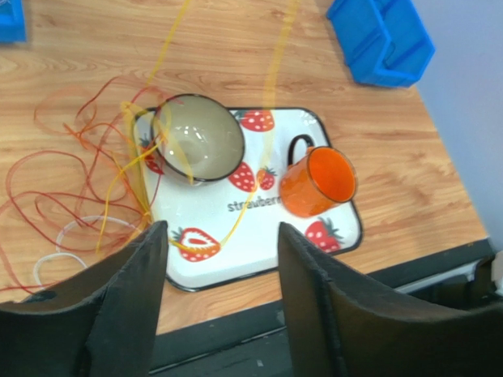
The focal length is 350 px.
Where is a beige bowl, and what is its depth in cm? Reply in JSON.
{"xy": [201, 150], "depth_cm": 51.8}
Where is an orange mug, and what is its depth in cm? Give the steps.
Position in the image: (328, 165)
Opposite edges: (310, 216), (327, 146)
Apparent size = sqrt((327 - 310)**2 + (216 - 146)**2) = 72 px
Real size ~ 10.7 cm
Distance from the camera = focal length * real size / apparent size = 350 * 10.7 / 72 = 52.0 cm
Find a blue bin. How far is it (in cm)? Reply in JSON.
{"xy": [385, 44], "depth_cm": 68.0}
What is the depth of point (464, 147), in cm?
83.5
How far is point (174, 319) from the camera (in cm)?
42.6
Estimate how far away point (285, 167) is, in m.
0.59
